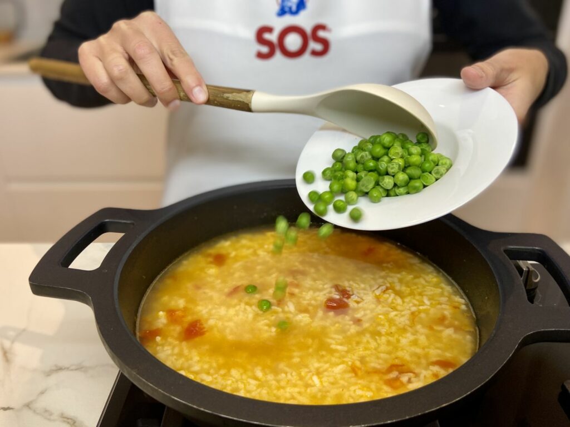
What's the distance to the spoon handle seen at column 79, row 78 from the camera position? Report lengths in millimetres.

The camera is 700 mm from the spoon handle seen at column 79, row 78.

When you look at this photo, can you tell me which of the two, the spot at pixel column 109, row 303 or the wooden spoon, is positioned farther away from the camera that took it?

The more distant is the wooden spoon.

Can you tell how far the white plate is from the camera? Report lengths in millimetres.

Looks like 631 mm.

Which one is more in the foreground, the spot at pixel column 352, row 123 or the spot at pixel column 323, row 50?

It looks like the spot at pixel column 352, row 123 is nearer.

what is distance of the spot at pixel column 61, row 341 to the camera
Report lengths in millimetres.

Its depth is about 627 mm.

